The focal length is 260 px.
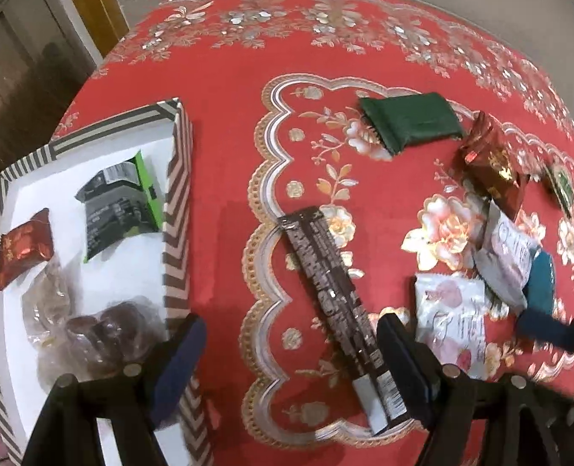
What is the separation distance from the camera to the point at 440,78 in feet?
0.693

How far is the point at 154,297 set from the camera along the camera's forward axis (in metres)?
0.138

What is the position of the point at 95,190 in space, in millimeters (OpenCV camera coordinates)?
(-113, -27, 122)

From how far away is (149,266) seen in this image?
0.144 metres

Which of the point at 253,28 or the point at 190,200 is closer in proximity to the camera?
the point at 190,200

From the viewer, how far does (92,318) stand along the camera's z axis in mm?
99

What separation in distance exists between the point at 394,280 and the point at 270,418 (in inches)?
4.37

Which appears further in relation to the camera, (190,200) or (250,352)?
(190,200)

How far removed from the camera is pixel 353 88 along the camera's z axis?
0.638 ft

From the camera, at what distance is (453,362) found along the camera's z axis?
115 millimetres

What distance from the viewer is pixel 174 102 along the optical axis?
0.142 meters

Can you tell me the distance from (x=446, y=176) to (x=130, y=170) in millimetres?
226

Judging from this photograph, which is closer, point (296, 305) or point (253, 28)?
point (296, 305)

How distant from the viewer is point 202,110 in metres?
0.184

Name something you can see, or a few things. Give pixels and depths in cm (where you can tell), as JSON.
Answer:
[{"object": "striped box", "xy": [178, 217], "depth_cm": 13.2}, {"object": "small red packet", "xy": [24, 247]}, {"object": "long dark bar", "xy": [337, 307], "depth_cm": 13.3}, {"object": "black-green pack", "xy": [122, 204], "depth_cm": 12.7}, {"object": "desk", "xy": [226, 175], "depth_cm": 16.6}]

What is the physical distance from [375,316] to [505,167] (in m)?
0.151

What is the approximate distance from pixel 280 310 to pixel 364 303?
0.049 m

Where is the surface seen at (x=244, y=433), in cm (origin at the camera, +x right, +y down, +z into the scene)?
(-2.5, 11.7, 11.8)
